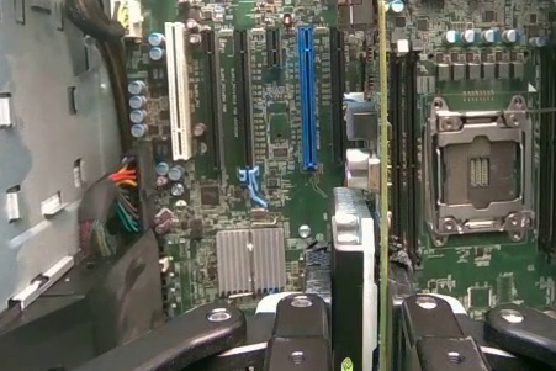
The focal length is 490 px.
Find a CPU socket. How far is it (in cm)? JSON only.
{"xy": [476, 150], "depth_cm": 33.1}
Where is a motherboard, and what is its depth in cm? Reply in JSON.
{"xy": [254, 91], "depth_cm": 31.8}
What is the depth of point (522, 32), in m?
0.33
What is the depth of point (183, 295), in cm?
32.6
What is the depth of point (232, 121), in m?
0.32
